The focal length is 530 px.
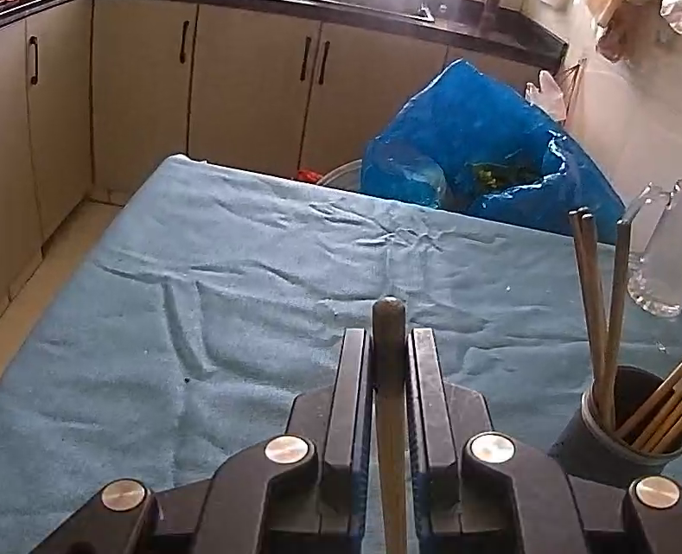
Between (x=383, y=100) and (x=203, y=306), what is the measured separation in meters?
1.209

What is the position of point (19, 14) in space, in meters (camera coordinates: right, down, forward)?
(-0.801, -0.596, 0.998)

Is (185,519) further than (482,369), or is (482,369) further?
(482,369)

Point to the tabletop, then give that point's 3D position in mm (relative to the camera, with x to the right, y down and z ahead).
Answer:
[239,320], at (-87, 38, 449)

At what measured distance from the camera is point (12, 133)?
44.98 inches

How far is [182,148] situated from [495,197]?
1222mm

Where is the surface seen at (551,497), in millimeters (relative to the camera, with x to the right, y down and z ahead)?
(30, 33, 69)

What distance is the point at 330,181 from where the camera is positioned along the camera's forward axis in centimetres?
99.2

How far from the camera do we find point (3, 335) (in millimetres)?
1226

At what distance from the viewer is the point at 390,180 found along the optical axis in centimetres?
82.6

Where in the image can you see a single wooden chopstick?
(391, 493)

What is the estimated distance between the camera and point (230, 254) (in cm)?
51.7

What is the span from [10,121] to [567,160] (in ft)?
4.129

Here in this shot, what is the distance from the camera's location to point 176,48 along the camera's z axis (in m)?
1.432

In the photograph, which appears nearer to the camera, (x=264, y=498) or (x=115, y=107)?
(x=264, y=498)

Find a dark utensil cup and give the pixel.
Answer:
[620, 434]

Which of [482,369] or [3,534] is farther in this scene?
[482,369]

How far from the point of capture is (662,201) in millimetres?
528

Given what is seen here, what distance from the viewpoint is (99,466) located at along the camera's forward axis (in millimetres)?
311

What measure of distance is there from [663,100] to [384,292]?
2.492 feet
